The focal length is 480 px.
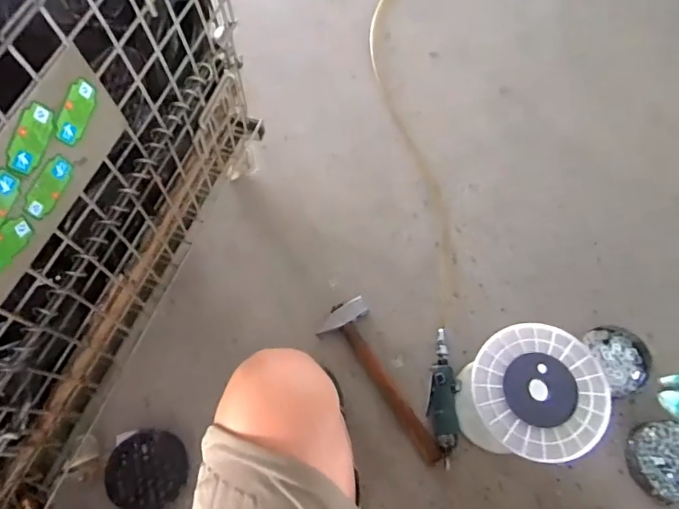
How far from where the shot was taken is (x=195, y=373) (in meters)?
0.92

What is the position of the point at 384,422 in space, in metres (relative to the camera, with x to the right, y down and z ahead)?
(0.081, 0.304, 0.862)

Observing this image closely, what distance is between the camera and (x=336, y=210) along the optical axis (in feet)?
3.43

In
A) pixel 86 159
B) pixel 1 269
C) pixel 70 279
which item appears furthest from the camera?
pixel 70 279

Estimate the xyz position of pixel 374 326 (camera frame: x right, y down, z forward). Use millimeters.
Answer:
(70, 142, 945)

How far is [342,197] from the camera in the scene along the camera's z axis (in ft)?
3.50

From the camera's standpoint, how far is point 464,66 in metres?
1.12

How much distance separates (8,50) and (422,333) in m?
0.76

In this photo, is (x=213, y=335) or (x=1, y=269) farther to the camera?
(x=213, y=335)

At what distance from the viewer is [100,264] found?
0.63 m

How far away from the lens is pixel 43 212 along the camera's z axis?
19.50 inches

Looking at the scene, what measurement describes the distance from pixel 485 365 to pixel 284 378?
380mm

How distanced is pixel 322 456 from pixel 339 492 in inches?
1.62

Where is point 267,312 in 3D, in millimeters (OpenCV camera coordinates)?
(-146, 118, 970)

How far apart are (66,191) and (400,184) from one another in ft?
2.33

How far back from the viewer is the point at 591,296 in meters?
1.00

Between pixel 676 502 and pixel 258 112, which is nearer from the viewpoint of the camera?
pixel 676 502

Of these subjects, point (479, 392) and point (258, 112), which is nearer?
point (479, 392)

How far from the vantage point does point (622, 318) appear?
96.0 cm

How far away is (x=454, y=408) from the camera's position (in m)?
0.86

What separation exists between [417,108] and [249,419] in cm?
92.5

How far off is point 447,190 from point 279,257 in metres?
0.40

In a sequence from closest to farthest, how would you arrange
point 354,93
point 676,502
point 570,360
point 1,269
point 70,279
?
point 1,269 → point 70,279 → point 570,360 → point 676,502 → point 354,93
